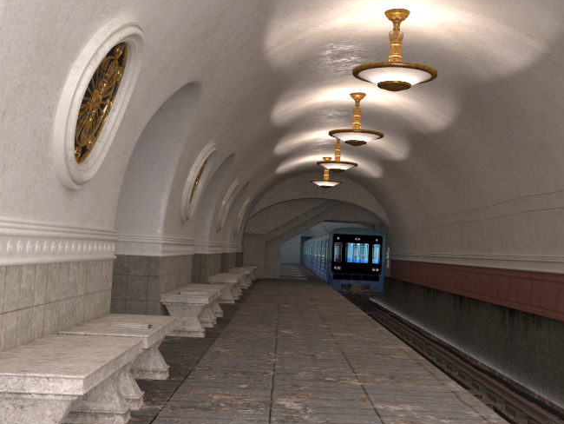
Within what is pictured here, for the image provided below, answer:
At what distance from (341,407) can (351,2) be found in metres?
4.79

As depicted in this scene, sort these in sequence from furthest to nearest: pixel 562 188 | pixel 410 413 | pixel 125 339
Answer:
pixel 562 188 → pixel 410 413 → pixel 125 339

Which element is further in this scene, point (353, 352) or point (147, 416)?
point (353, 352)

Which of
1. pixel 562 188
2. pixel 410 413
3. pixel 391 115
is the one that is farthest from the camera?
pixel 391 115

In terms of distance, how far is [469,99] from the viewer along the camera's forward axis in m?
11.8

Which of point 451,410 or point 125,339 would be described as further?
point 451,410

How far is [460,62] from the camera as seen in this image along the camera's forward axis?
10488mm

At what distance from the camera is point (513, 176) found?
12619 millimetres

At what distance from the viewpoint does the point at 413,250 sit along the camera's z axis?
23.9 metres

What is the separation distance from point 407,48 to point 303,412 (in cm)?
650

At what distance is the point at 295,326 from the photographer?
11569 mm

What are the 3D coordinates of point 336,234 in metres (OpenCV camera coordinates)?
(2.08, 0.84, 29.35)

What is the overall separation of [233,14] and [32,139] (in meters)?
3.25

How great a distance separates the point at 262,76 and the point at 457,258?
360 inches

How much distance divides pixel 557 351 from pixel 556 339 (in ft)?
0.59

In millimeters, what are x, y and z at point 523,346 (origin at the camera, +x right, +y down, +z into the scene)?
(4133, 2290, 13087)

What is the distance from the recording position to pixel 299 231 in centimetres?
3061

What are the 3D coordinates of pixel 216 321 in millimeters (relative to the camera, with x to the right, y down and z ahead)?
(-993, 1656, 11844)

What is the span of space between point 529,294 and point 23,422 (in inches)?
407

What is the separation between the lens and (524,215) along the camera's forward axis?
12.7 metres

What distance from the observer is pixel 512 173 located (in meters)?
12.6

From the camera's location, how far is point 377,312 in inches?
1058

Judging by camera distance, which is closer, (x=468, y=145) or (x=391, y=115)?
(x=468, y=145)
